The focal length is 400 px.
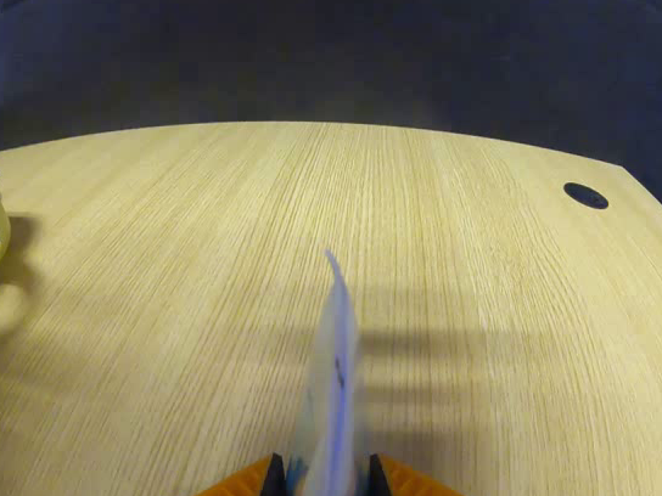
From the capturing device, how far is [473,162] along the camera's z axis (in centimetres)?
40.2

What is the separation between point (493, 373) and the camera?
7.26 inches

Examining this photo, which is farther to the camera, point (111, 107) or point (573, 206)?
point (111, 107)

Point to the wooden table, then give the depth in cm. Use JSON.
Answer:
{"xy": [461, 336], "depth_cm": 20.6}

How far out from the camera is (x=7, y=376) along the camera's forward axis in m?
0.170

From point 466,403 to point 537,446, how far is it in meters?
0.046

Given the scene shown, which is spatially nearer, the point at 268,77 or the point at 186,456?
the point at 186,456

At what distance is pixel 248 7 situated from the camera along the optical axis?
0.365m

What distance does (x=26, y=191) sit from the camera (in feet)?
1.277

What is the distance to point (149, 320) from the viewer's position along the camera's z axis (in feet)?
0.702

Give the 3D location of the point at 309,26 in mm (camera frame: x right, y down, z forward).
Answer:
(-21, -292, 383)

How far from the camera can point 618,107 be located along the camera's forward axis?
14.97 inches

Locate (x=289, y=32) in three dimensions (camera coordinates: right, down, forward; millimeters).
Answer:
(-45, -289, 391)

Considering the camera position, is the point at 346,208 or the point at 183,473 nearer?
the point at 183,473

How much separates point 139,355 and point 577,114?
551 mm

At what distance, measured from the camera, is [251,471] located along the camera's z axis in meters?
0.119

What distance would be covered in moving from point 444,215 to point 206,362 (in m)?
0.222

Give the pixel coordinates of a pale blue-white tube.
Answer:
[329,406]

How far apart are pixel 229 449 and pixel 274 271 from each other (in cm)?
13.2
